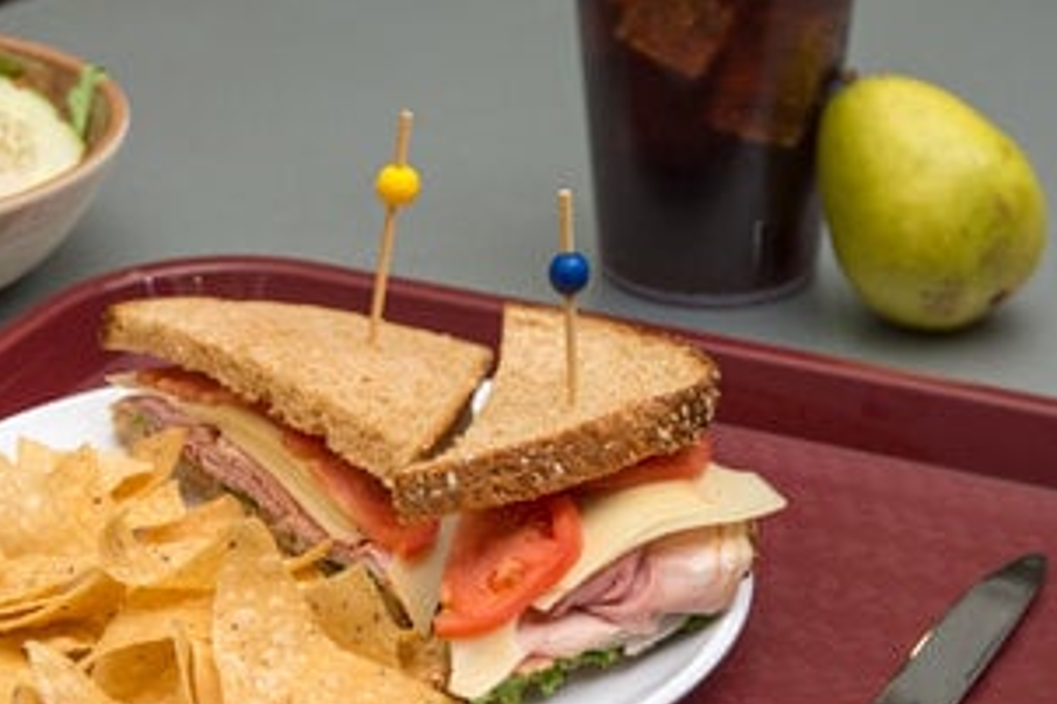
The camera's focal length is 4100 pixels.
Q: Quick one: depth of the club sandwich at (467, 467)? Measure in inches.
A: I'd say 38in.
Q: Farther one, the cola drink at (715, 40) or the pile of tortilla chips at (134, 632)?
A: The cola drink is further.
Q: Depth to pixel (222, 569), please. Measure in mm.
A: Maybe 943mm.
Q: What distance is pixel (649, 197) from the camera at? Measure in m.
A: That's 1.21m.
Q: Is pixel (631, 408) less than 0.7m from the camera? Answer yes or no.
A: No.
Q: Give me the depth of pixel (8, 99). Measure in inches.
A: About 48in from the camera.
